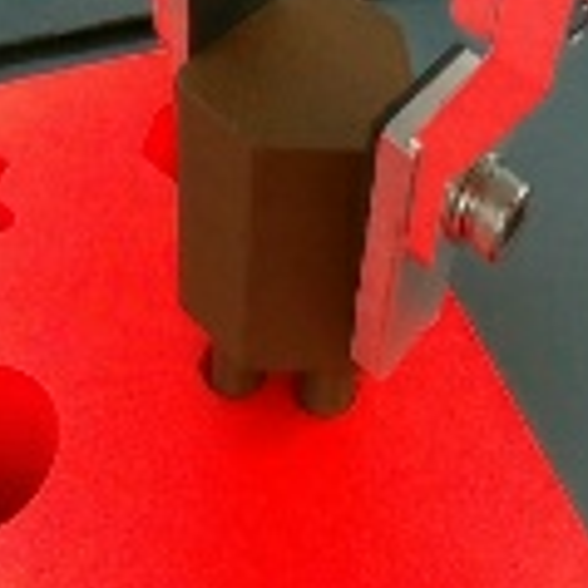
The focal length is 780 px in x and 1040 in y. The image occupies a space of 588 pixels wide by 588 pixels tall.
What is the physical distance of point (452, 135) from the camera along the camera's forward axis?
109 millimetres

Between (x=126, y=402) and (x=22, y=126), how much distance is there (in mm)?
86

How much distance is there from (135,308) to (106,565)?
0.051m

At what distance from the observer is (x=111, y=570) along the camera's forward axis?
13.8cm

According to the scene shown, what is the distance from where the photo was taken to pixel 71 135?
0.698 feet

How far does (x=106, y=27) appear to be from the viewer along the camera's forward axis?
0.345 meters

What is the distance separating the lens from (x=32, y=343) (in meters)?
0.168

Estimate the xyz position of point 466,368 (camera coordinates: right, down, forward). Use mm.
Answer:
(37, 12, 168)

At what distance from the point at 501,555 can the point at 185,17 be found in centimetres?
9.1

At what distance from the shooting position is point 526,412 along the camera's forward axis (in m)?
0.231

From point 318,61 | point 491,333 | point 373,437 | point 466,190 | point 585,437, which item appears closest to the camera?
point 466,190

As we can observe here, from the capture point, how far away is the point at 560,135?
0.315m

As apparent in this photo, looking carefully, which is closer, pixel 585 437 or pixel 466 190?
pixel 466 190

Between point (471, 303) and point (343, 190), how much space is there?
0.460 ft

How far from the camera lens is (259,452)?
154 millimetres

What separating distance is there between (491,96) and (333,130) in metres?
0.029

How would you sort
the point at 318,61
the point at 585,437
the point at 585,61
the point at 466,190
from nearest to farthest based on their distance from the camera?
the point at 466,190 < the point at 318,61 < the point at 585,437 < the point at 585,61

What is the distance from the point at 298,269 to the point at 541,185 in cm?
18.7

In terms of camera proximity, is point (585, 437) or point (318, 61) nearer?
point (318, 61)

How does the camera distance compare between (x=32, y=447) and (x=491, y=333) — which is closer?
(x=32, y=447)

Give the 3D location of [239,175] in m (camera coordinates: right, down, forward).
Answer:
(-0.009, -0.014, 0.126)

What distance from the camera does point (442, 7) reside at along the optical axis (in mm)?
374

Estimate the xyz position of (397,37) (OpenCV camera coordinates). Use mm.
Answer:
(18, -34, 141)
